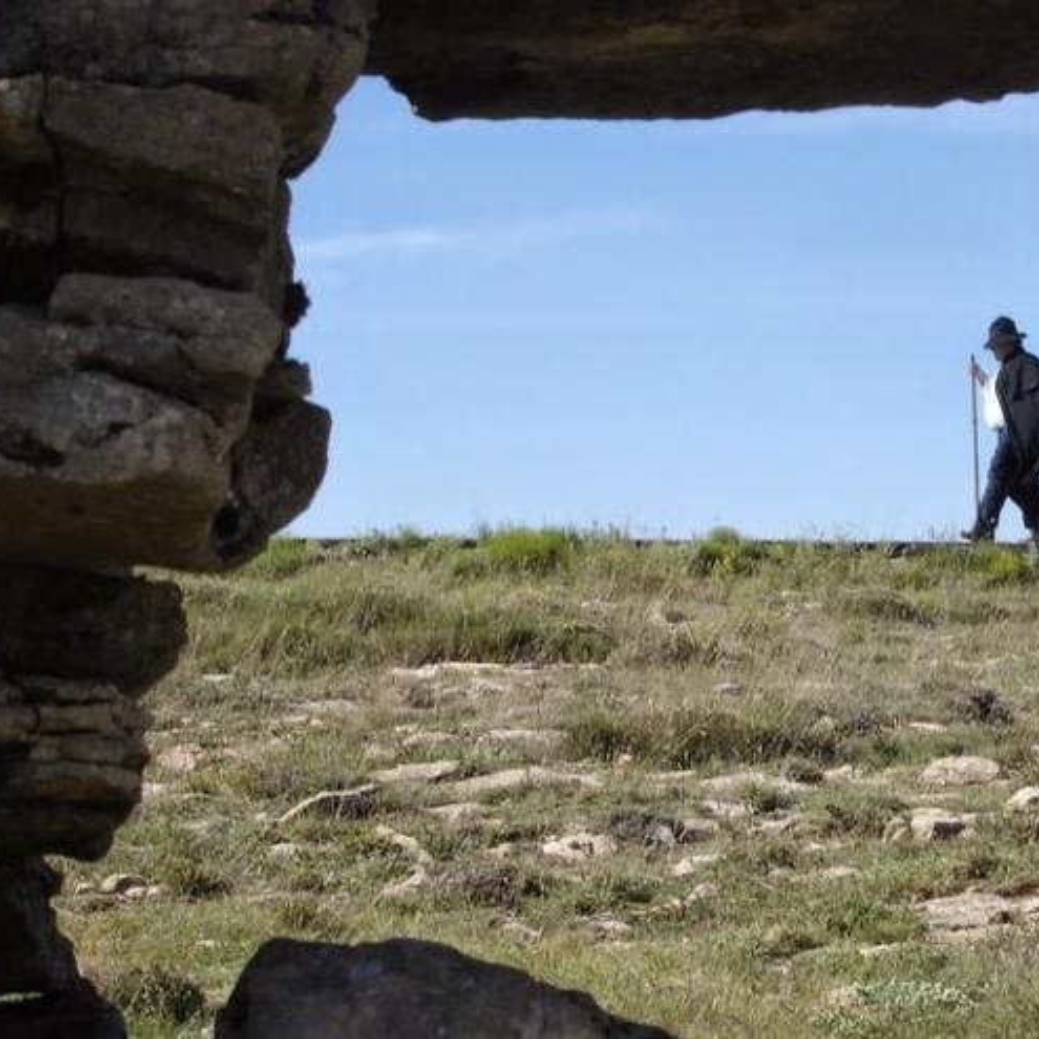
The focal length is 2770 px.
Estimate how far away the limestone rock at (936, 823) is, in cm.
1158.6
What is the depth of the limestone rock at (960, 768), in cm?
1275.0
